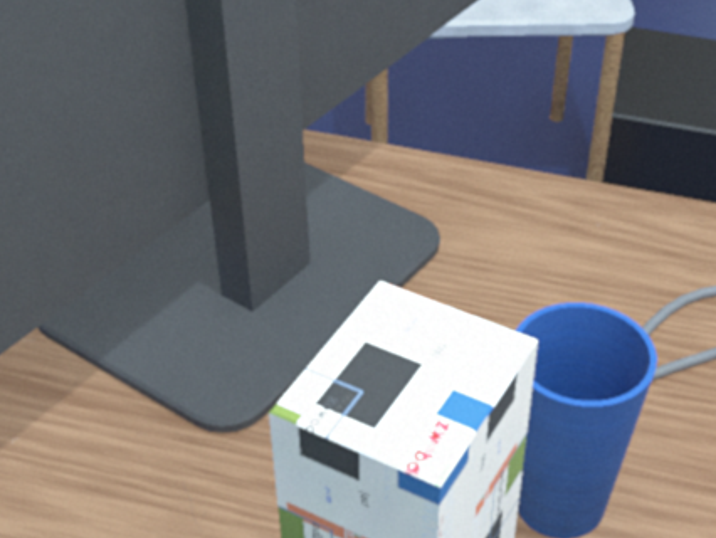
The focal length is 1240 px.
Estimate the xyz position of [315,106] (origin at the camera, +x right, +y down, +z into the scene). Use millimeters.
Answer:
(-26, -99, 761)

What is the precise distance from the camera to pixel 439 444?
0.409 m

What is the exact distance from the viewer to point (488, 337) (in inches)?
17.60

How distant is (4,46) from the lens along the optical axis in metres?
0.544

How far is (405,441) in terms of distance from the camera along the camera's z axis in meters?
0.411

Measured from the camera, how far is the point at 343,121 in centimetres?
254.2

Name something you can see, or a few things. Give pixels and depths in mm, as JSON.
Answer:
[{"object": "cup", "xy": [579, 431], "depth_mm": 560}, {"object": "monitor", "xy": [142, 118], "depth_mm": 636}, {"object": "box", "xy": [400, 503], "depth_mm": 414}]

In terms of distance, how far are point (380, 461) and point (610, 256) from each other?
0.425 m

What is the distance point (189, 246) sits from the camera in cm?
79.2

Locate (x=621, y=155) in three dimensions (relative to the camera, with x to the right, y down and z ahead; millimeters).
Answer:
(480, -207, 2242)

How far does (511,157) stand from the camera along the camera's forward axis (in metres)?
2.446

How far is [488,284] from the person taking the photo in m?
0.775
